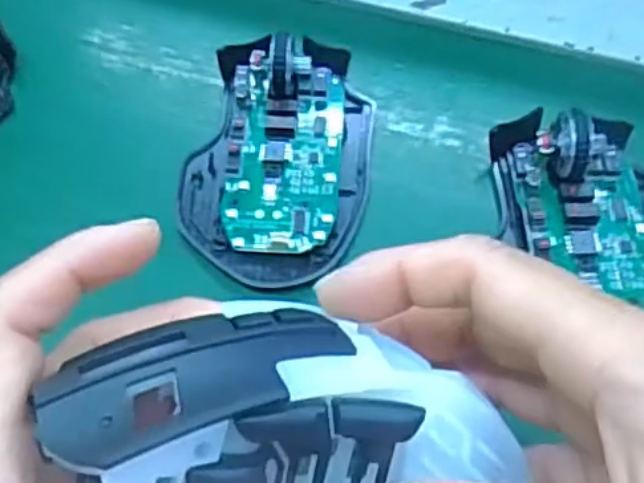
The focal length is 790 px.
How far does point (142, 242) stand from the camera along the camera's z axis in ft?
0.61

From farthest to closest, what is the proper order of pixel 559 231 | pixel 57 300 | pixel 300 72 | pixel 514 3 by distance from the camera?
pixel 514 3, pixel 300 72, pixel 559 231, pixel 57 300

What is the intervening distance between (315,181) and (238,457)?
0.590 ft

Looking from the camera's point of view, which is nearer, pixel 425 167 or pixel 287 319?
pixel 287 319

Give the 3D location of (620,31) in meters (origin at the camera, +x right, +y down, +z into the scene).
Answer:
(0.136, -0.096, 0.366)

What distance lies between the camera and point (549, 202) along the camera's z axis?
1.009 feet

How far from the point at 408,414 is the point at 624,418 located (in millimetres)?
40

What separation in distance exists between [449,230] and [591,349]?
160mm

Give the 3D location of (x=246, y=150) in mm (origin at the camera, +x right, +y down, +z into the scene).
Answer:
(-31, -37, 322)

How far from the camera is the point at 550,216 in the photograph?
306 mm

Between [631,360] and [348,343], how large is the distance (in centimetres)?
5.5

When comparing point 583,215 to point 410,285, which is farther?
point 583,215

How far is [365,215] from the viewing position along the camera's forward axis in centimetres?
31.4

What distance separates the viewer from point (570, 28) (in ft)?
1.20

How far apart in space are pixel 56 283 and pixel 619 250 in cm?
21.2

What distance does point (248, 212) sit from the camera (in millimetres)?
310

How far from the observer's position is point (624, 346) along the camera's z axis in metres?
0.15

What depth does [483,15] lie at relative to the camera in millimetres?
372

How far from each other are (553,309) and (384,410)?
4.1cm

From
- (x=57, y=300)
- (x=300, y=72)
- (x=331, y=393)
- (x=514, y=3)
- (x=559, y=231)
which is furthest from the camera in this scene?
(x=514, y=3)

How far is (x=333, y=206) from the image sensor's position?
31.2 cm

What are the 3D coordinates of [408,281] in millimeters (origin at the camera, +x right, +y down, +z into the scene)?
(20, 9, 184)

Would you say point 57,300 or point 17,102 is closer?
point 57,300
